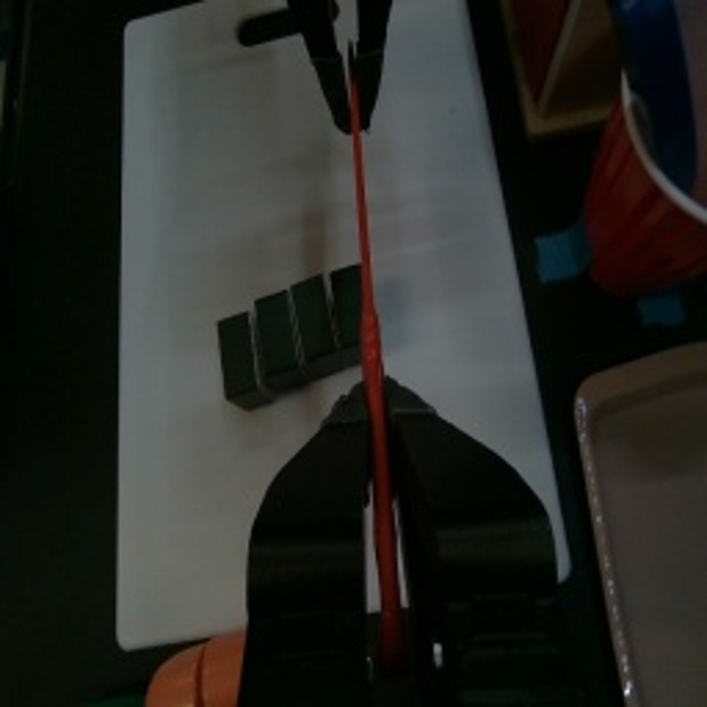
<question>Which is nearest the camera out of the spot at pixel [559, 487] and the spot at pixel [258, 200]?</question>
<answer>The spot at pixel [559, 487]</answer>
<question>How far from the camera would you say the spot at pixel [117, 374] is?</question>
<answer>0.322m</answer>
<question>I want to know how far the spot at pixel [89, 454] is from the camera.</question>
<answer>0.310m</answer>
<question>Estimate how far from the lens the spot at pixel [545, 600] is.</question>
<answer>0.072m</answer>
